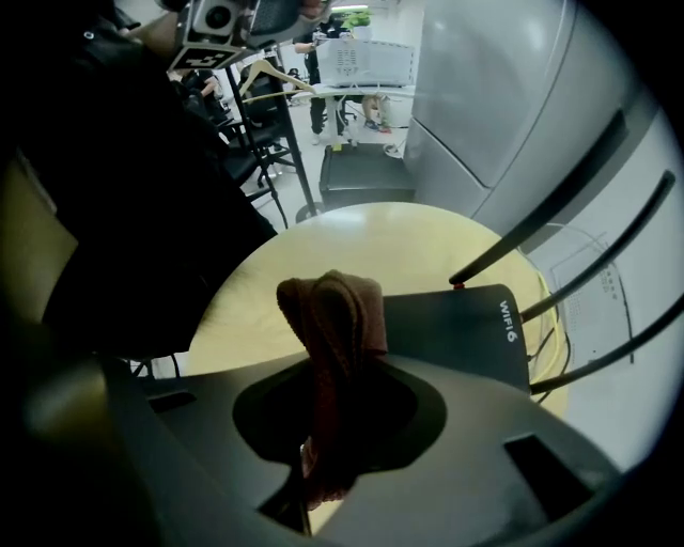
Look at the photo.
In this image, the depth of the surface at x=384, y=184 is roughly 593 millimeters.
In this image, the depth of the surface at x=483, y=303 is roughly 123 millimeters.
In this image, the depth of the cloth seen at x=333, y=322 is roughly 87 millimeters.
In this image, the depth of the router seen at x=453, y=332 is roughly 117 millimeters.
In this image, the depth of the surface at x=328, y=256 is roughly 207 millimeters.
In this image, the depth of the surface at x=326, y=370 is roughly 82 millimeters.
